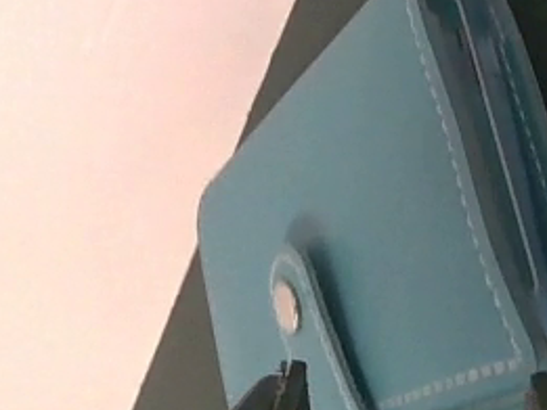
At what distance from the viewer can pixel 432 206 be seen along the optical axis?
0.117 meters

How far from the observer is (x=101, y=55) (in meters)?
0.214

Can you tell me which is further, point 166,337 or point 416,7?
point 166,337

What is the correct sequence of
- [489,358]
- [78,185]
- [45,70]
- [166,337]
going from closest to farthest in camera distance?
[489,358]
[45,70]
[78,185]
[166,337]

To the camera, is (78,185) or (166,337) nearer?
(78,185)

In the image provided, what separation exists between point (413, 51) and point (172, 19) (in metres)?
0.103

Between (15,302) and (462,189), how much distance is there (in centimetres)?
20.3

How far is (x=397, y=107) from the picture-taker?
0.122m

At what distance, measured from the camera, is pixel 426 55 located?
12.0cm

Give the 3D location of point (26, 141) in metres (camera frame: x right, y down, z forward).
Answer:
(-0.065, -0.018, 0.229)

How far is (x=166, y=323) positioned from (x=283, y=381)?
0.230m

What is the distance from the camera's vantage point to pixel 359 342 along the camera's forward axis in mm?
138

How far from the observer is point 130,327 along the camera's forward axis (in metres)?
0.314

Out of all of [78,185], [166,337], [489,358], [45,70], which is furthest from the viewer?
[166,337]

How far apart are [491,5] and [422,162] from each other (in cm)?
3.0

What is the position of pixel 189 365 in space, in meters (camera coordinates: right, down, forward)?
(-0.028, 0.054, 0.295)

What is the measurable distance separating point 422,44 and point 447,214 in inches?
1.02

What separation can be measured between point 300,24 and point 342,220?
0.308 ft

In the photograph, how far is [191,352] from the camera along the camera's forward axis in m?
0.293

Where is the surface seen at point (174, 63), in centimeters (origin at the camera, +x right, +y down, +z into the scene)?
(-2.6, -3.8, 22.2)

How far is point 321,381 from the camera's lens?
0.143 metres

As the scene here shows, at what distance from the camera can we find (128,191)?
25.7cm

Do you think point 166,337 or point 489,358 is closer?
point 489,358
